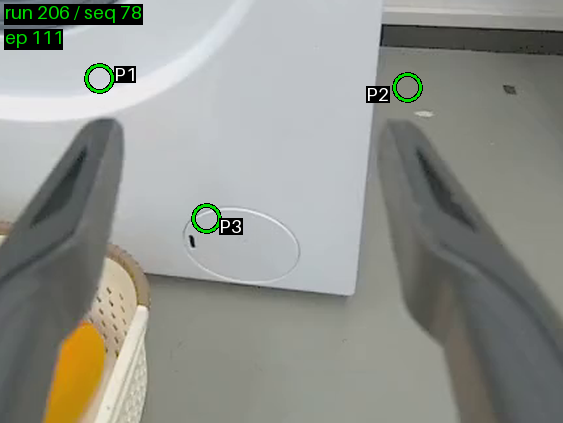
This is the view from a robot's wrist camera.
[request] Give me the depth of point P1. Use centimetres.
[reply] Around 52.2 cm.
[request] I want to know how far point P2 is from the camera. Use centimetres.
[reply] Around 96.5 cm.
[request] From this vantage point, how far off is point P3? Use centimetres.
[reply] Around 61.2 cm.
